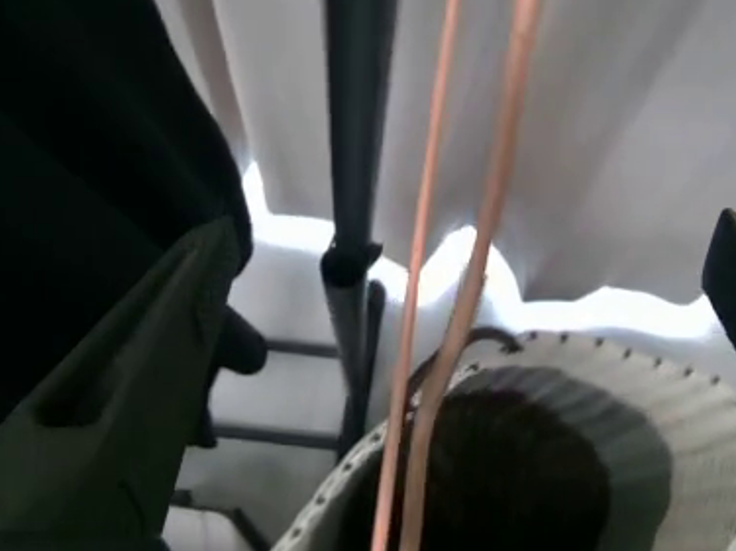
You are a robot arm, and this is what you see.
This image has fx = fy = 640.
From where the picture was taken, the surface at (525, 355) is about 70.2 cm away.
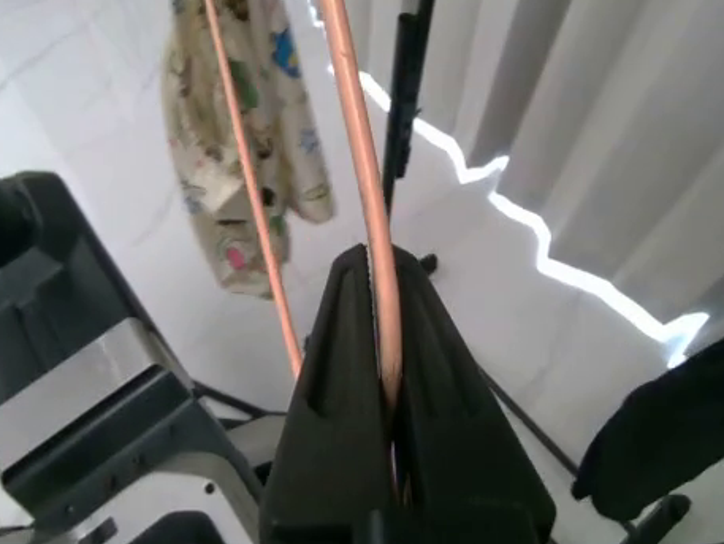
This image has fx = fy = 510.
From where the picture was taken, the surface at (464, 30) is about 122.1 cm away.
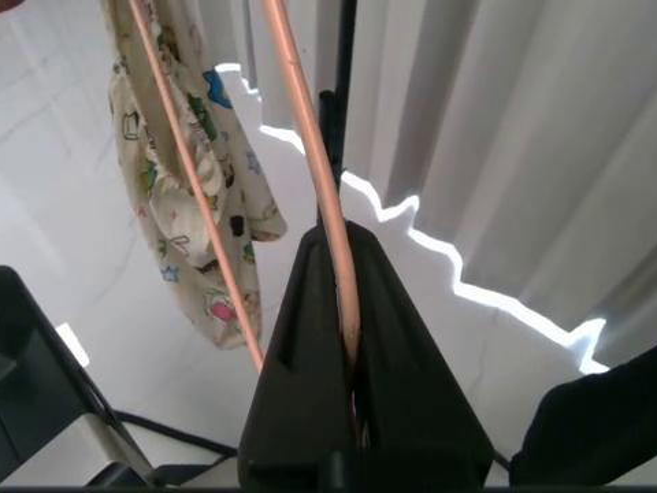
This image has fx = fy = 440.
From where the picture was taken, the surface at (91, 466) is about 32.2 cm away.
